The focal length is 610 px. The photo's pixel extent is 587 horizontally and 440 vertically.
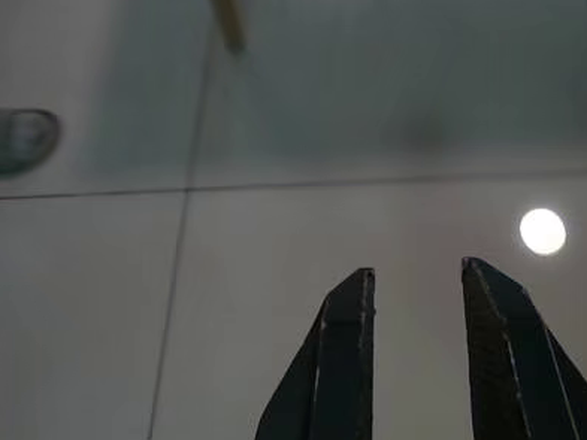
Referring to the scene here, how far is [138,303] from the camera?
87.7 cm

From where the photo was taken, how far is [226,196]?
2.919ft

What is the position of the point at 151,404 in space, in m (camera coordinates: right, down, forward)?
(-0.177, 0.236, 0.822)

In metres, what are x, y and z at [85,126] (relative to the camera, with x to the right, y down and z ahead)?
(-0.321, -0.149, 1.015)

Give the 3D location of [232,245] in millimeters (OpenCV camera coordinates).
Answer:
(-79, 33, 861)

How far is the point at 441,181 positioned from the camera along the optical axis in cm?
81.0

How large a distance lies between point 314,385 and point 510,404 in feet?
0.081

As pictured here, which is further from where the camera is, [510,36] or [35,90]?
[35,90]

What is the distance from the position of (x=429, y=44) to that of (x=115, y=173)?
500mm

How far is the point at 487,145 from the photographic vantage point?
0.805 m

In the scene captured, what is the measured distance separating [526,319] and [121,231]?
875 millimetres

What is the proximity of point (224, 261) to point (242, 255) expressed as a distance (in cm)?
2.6

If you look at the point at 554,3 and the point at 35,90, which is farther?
the point at 35,90

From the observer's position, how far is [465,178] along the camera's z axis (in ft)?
2.630

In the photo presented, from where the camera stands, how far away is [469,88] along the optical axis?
83.5 centimetres

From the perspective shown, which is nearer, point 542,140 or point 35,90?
point 542,140

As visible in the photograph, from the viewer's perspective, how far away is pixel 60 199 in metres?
0.981

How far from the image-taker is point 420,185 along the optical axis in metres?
0.817

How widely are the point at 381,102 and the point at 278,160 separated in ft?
0.553

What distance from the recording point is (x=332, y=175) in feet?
2.805

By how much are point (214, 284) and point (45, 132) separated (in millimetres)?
401
